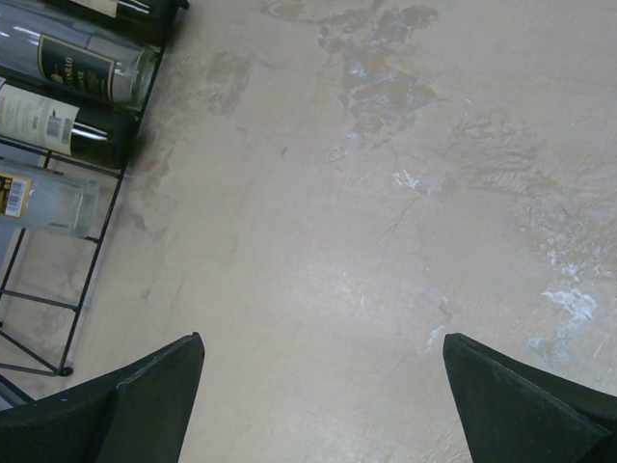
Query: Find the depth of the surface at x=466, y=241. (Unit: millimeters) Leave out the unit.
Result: 326
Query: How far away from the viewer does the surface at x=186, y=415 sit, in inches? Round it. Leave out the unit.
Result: 5
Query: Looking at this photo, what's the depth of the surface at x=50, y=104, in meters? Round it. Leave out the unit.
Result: 0.49
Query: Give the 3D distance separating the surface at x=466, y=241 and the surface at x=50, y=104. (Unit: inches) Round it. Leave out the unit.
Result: 19
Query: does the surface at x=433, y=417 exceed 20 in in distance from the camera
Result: No.
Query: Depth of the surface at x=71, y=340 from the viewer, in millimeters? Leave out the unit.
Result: 539
